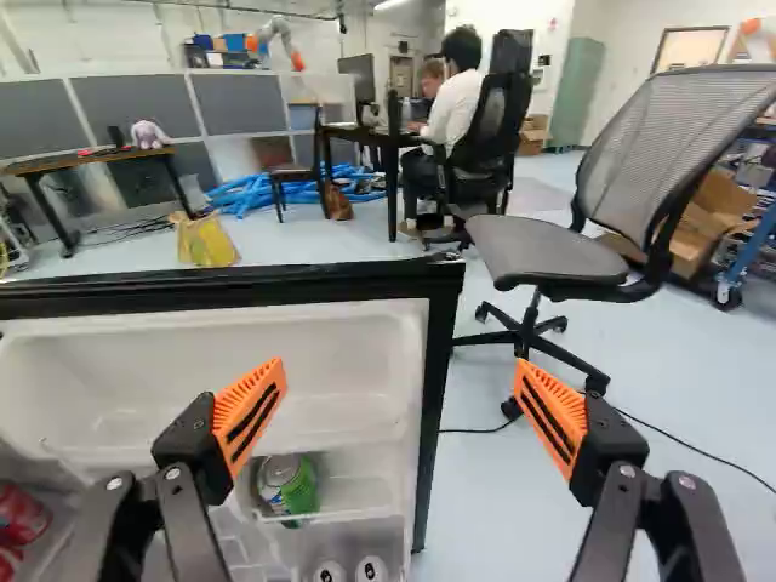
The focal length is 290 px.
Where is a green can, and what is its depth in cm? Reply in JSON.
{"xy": [286, 481], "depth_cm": 35.7}
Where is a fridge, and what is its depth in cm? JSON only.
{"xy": [106, 354], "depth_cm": 28.3}
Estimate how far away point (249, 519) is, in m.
0.367
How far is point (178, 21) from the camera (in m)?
4.972
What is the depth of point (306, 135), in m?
3.423
